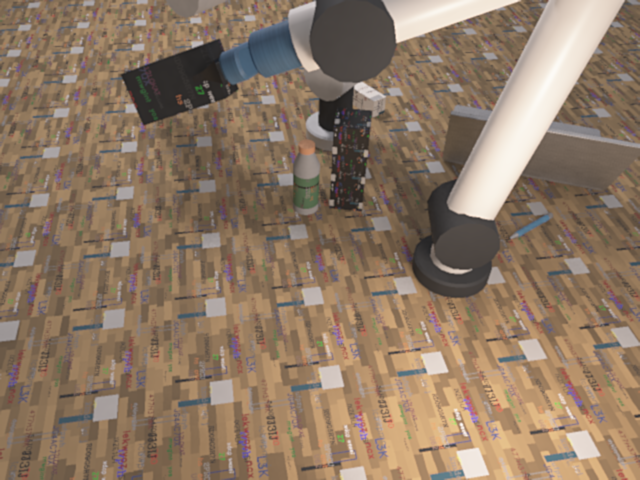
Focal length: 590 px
<question>Relative to the camera, is the bottle located at (306, 179) farther off than the box located at (176, 84)?</question>
<answer>yes</answer>
<question>Which is nearer in depth, the surface at (231, 384) or the marker located at (531, 226)?</question>
<answer>the surface at (231, 384)</answer>
<question>Is the surface at (470, 247) nearer to the camera than the surface at (562, 180), or the other way round?</question>
<answer>the surface at (470, 247)</answer>
<question>Estimate depth: the surface at (473, 120). [cm] No need to be exact.</question>
<answer>110 cm</answer>
<question>Find the distance between the laptop located at (552, 153) and the camera. [cm] No need to be exact.</question>
<answer>114 cm</answer>
